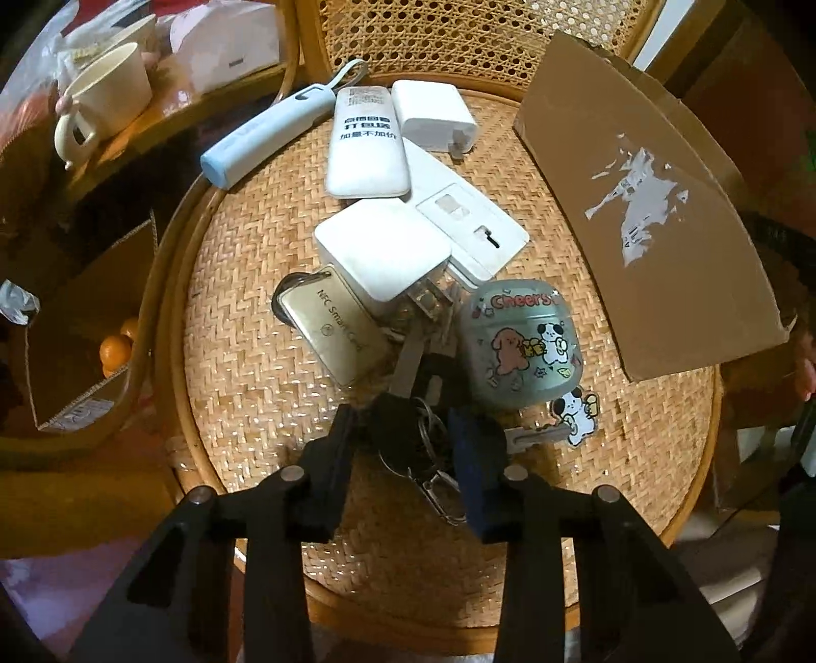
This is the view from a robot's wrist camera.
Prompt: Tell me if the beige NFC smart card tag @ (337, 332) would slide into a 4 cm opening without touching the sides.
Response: Yes

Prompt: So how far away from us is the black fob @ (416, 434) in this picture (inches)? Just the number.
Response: 4.8

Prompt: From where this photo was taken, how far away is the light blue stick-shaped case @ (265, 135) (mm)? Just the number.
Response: 164

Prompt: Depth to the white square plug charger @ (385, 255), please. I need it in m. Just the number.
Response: 0.136

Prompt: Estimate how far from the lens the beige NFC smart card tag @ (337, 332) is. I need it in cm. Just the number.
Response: 13.7

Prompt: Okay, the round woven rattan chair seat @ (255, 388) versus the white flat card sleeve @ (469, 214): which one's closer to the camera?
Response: round woven rattan chair seat

